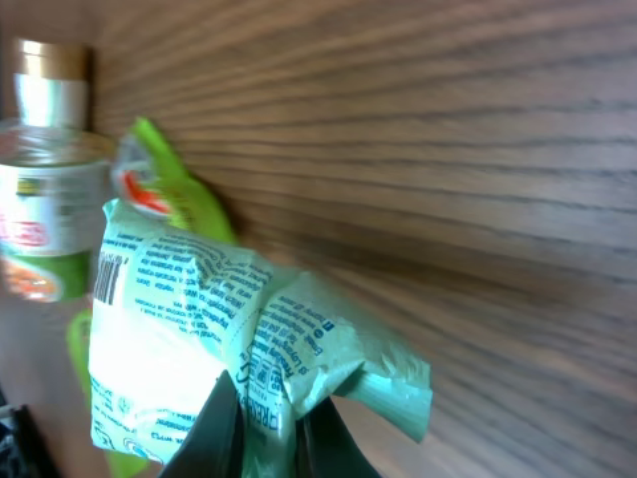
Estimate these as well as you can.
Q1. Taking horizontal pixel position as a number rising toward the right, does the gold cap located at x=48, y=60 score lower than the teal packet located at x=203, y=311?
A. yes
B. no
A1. A.

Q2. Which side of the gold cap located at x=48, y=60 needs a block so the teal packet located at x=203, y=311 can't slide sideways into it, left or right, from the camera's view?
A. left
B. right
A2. B.

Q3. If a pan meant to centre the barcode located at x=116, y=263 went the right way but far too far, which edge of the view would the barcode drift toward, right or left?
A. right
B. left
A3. A.

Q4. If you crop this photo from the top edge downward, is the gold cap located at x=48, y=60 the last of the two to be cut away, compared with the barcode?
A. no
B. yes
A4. A.

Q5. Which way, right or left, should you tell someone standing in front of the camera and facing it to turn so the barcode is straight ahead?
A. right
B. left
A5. A.

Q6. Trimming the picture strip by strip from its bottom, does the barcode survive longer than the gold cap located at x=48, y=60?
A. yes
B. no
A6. B.

